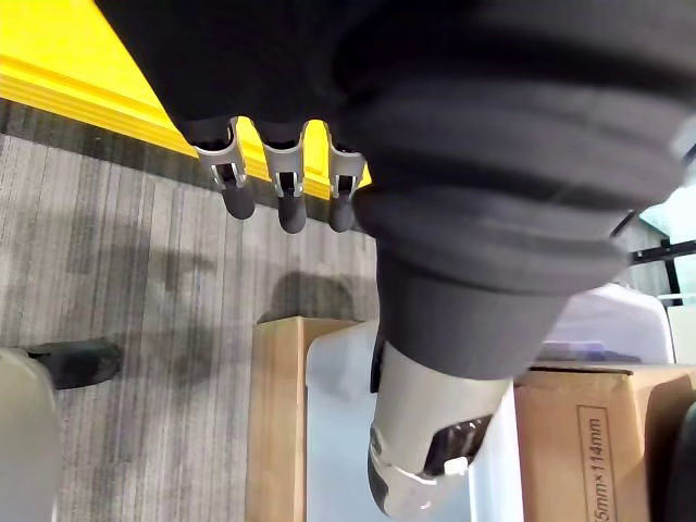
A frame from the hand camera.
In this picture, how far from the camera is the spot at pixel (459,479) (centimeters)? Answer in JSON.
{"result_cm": 9.8}

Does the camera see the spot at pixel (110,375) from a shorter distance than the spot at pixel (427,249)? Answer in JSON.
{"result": false}

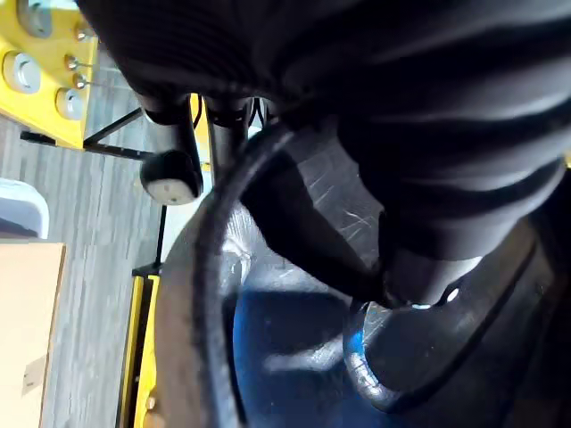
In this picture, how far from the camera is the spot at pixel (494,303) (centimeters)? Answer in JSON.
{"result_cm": 16.4}

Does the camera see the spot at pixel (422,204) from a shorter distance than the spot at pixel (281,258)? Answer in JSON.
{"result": true}

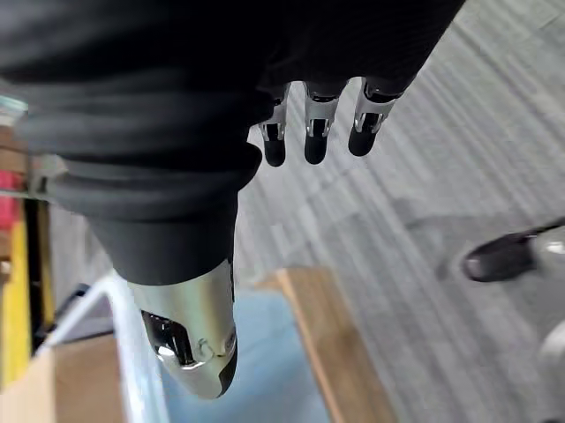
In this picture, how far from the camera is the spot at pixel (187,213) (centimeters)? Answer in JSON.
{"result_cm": 6.1}

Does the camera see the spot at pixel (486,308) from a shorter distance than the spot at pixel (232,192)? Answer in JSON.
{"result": false}

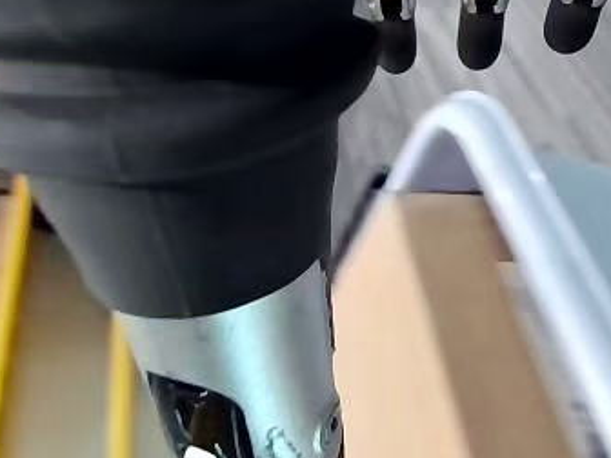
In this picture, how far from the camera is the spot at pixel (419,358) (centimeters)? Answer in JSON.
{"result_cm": 26.7}

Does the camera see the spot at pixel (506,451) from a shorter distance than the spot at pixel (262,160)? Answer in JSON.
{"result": false}

